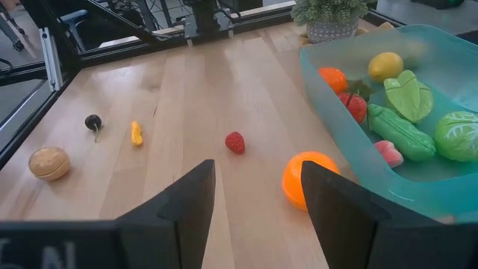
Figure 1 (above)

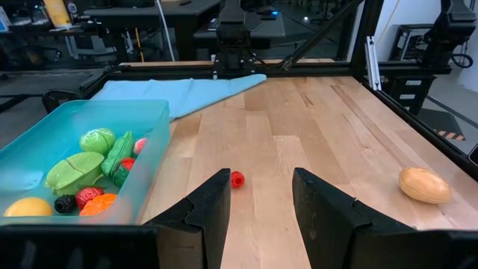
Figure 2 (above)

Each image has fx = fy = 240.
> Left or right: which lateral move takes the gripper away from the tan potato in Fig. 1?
Right.
